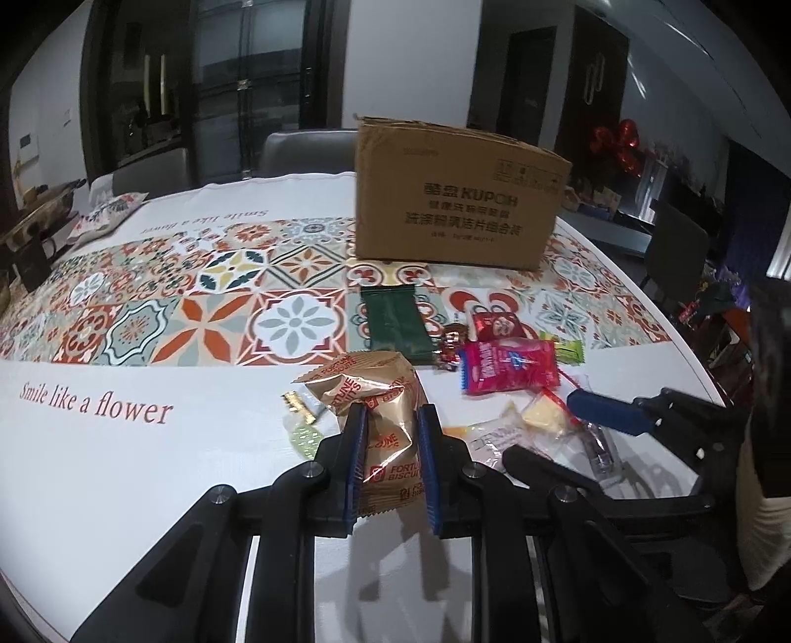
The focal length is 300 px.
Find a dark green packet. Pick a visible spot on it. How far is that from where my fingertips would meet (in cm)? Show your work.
Where the fingertips would meet: at (391, 416), depth ~ 13.1 cm
Dark green packet: at (396, 327), depth ~ 24.4 cm
Ahead = object depth - fingertip depth = 24.4 - 13.1 = 11.3 cm
Right of the fingertips ~ 0.4 cm
Down from the fingertips ~ -4.2 cm
Straight-line distance = sqrt(ahead**2 + right**2 + down**2) = sqrt(11.3**2 + 0.4**2 + (-4.2)**2) = 12.1 cm
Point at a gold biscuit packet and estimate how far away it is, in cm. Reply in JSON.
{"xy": [380, 380], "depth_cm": 12.0}
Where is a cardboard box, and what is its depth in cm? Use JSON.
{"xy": [449, 195], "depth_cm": 28.0}
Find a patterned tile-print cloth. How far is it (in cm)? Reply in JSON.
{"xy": [267, 293], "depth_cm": 28.1}
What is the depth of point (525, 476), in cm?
11.8
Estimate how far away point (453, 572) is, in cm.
12.5
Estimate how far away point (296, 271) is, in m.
0.311
